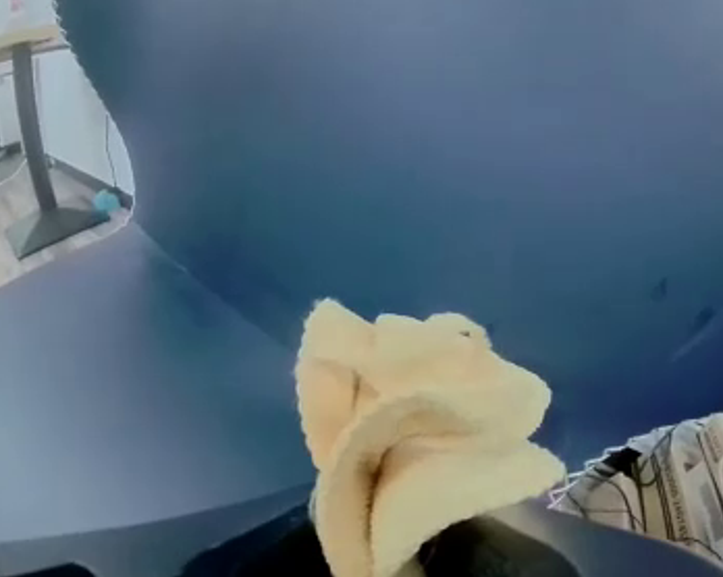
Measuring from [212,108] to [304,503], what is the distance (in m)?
0.17

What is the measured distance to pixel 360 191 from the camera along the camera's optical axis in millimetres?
112

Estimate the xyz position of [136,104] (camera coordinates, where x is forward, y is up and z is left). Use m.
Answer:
(0.176, 0.126, 0.151)

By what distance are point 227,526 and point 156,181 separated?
0.726 feet

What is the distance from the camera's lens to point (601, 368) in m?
0.08

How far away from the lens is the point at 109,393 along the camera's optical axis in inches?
5.08

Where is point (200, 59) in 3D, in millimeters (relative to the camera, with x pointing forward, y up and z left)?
(134, 116, 81)

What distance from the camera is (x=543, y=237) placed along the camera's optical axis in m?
0.08

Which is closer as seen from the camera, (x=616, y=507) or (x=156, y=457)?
(x=156, y=457)

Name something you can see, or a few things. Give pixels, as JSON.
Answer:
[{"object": "bunched yellow cloth", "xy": [410, 436]}, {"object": "seat", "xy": [88, 397]}, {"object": "backrest", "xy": [588, 81]}]

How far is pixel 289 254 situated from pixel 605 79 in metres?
0.13

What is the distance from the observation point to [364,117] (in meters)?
0.10

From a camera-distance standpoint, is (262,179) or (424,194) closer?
(424,194)

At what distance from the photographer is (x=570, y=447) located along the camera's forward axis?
0.09 meters

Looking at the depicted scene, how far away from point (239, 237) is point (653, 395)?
190mm

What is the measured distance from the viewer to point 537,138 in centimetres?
7.2

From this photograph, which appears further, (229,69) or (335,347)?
(229,69)

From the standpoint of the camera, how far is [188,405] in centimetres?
13.3
